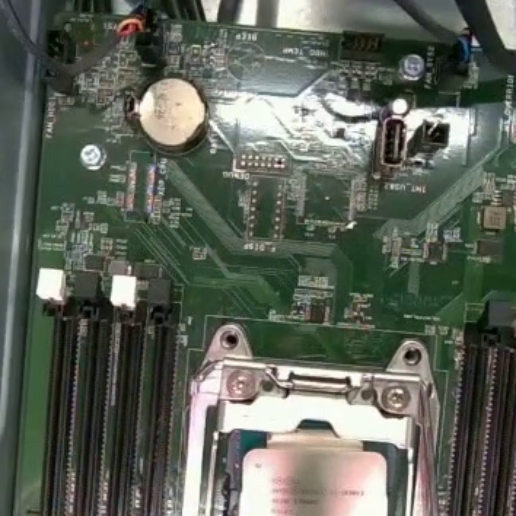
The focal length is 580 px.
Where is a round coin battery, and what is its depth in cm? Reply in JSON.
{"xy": [171, 111], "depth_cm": 17.0}
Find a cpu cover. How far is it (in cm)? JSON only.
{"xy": [314, 387], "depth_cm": 17.2}
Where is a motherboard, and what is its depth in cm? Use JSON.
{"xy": [290, 254], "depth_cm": 17.7}
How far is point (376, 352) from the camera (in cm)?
17.7
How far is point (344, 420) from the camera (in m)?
0.17
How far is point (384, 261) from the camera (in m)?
0.18
